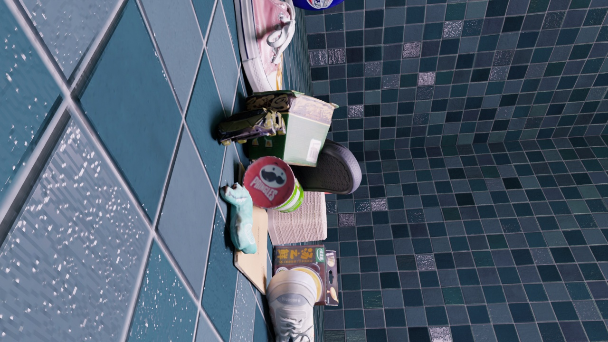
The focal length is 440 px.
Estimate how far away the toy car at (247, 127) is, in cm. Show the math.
Opposite edges: (217, 134), (284, 119)
Real size ≈ 8.8 cm
Apparent size = sqrt((284 - 217)^2 + (134 - 119)^2) = 69 px
Distance from the camera = focal length * real size / apparent size = 440 * 8.8 / 69 = 56.1 cm
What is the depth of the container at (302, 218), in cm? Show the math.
Opposite edges: (267, 218), (326, 218)
Real size ≈ 11.7 cm
Apparent size = 326 - 267 = 59 px
Distance from the camera = focal length * real size / apparent size = 440 * 11.7 / 59 = 87.3 cm
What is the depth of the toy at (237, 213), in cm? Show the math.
Opposite edges: (233, 183), (251, 254)
Real size ≈ 9.1 cm
Apparent size = sqrt((251 - 233)^2 + (254 - 183)^2) = 73 px
Distance from the camera = focal length * real size / apparent size = 440 * 9.1 / 73 = 54.8 cm
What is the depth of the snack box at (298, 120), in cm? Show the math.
Opposite edges: (246, 106), (338, 106)
Real size ≈ 14.6 cm
Apparent size = 338 - 246 = 92 px
Distance from the camera = focal length * real size / apparent size = 440 * 14.6 / 92 = 69.8 cm
